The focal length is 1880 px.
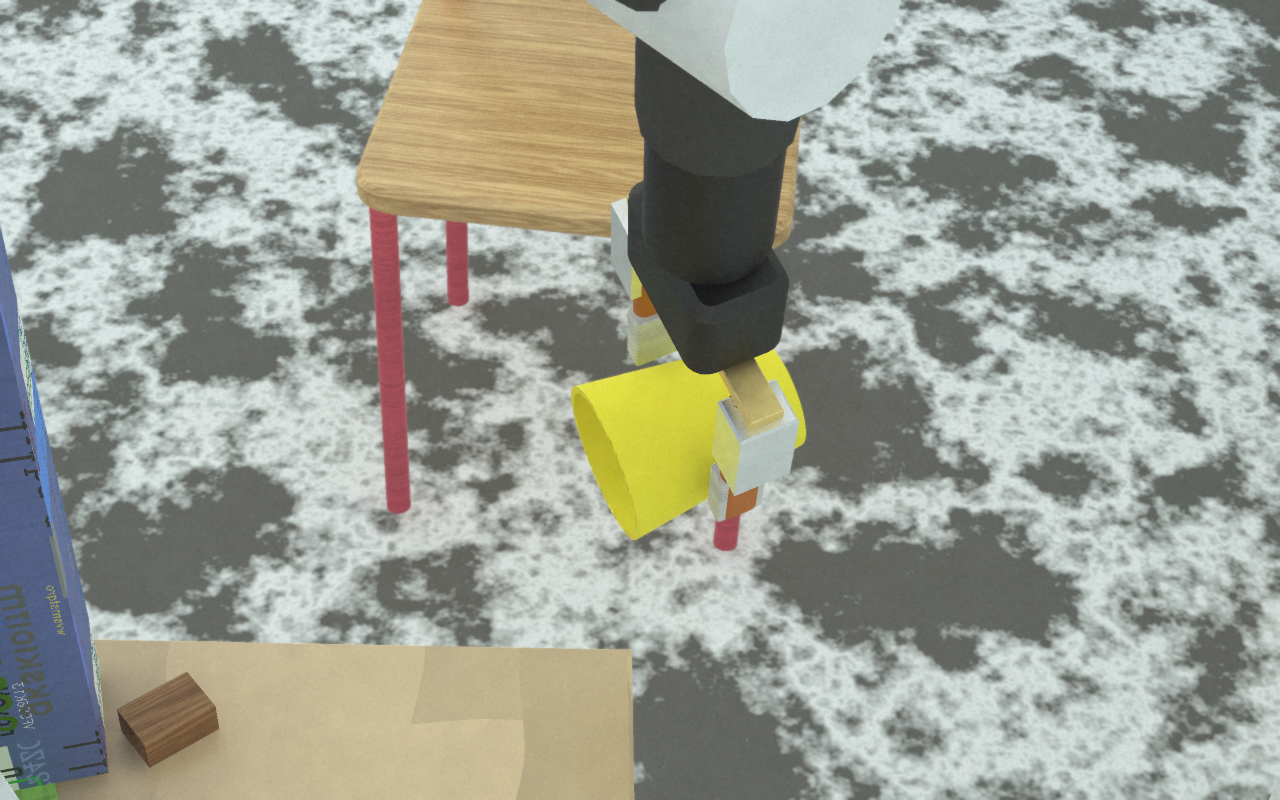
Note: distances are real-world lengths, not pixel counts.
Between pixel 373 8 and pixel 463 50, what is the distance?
986 mm

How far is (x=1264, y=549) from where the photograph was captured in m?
2.19

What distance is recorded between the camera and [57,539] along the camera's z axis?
67.4 centimetres

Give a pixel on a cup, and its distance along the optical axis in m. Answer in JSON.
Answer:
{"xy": [658, 437], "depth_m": 0.722}

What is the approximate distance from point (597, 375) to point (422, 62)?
504mm

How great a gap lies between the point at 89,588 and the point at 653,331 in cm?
146.5

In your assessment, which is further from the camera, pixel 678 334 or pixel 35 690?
pixel 35 690

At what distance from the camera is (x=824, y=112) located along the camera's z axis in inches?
111.12

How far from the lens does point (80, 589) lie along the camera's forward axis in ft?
2.46

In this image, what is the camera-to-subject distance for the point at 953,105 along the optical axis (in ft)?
9.36

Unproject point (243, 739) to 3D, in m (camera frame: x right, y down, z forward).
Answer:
(-0.162, 0.139, 0.769)

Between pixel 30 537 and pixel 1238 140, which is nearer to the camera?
pixel 30 537

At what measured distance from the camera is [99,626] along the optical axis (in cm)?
201.9

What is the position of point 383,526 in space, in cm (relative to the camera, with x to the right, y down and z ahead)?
(-29.4, 14.5, 214.9)

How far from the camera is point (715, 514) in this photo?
73.1cm

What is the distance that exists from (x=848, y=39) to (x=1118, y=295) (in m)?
2.11

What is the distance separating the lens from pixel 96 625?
2020 millimetres

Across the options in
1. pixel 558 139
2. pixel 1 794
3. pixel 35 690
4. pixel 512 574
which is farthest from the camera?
pixel 512 574
